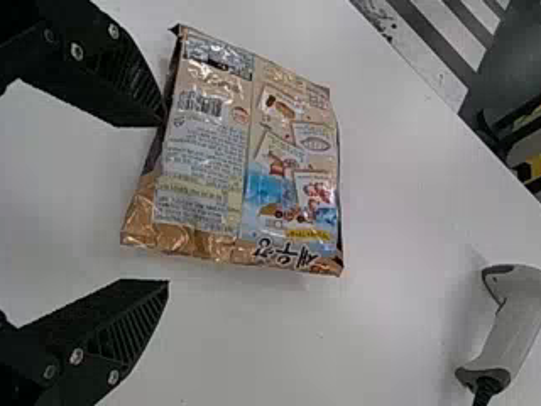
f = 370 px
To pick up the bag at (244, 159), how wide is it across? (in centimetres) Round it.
15 centimetres.
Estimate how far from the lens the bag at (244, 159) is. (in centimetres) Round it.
29 centimetres.
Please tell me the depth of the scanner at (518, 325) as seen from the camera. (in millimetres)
354 millimetres.
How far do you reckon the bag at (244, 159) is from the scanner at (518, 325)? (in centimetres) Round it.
31 centimetres.
